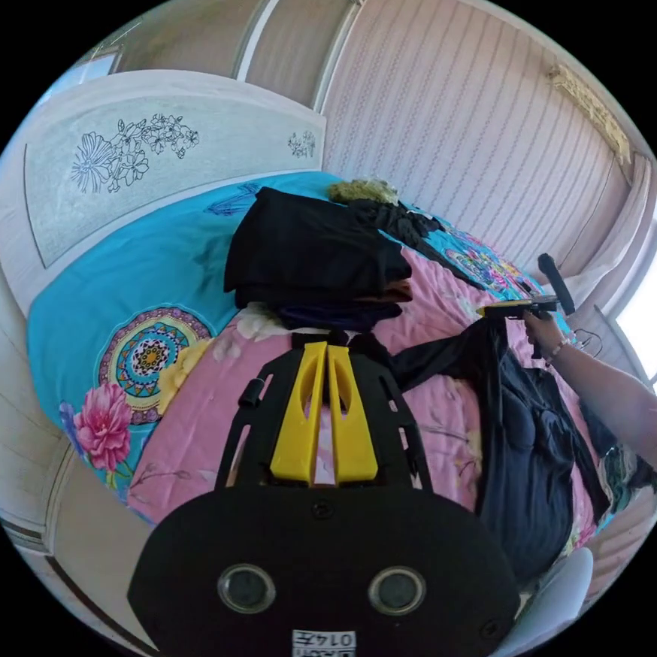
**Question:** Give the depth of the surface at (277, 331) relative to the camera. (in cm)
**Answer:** 34.5 centimeters

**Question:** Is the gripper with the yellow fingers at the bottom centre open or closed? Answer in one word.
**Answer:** Closed

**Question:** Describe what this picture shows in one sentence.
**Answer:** A fisheye view from a black gripper with yellow fingers shows a bed with turquoise and pink floral bedding, a pile of folded dark clothes, and a person's arm at the right holding another device over a dark garment.

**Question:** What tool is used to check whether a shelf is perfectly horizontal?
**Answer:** A spirit level

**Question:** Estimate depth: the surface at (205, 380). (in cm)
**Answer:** 25.9 centimeters

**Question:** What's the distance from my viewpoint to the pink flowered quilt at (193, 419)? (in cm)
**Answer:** 22.1 centimeters

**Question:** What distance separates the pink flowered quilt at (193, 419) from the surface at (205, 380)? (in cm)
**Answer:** 5.7 centimeters

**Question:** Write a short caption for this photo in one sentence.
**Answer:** Dark clothes are sorted on a colourful bed using hand-held grippers.

